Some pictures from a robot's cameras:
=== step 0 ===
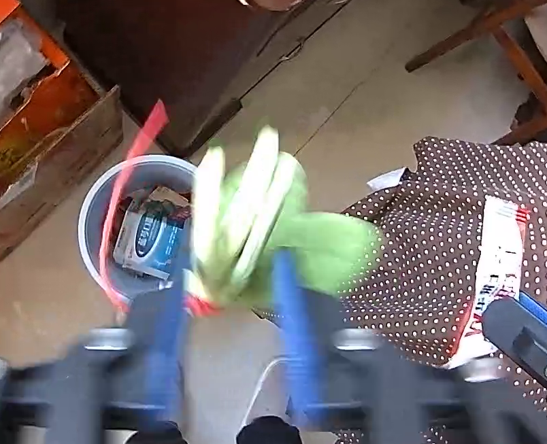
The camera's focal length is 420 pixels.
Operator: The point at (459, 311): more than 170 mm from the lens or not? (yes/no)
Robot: Yes.
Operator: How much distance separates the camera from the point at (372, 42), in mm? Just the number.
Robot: 1088
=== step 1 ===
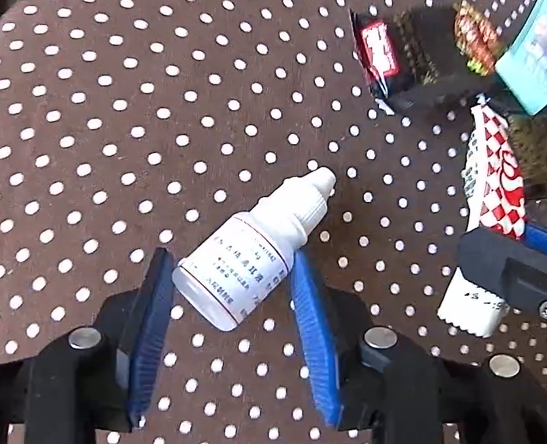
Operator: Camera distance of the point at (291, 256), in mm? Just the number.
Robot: 124
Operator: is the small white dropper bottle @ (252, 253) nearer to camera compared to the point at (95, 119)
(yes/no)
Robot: Yes.
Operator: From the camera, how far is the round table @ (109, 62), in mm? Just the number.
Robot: 140
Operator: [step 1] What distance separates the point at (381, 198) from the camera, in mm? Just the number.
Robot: 164
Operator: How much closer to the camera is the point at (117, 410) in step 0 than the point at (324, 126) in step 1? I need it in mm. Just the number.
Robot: 87
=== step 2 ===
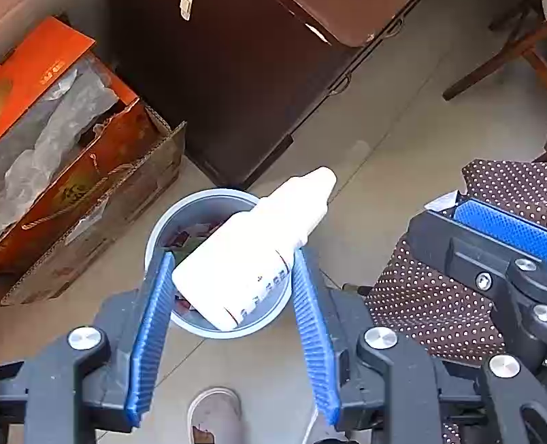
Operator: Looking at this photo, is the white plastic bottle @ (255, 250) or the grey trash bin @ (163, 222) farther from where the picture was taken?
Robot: grey trash bin
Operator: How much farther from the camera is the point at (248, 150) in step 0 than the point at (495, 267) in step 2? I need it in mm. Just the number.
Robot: 847
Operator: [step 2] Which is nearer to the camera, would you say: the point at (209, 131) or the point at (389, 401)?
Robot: point at (389, 401)
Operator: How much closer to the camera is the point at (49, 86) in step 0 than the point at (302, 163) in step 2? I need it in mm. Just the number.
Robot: 529
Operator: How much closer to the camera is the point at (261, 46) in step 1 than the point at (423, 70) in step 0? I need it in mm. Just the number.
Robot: 985
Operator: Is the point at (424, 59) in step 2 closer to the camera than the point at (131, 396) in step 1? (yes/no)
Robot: No.
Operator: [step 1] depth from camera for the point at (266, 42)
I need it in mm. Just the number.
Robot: 157
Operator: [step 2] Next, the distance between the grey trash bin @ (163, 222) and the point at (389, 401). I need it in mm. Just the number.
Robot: 620
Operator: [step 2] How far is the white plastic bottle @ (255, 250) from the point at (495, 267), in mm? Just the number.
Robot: 71
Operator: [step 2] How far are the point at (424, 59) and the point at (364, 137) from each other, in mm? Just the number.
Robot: 361
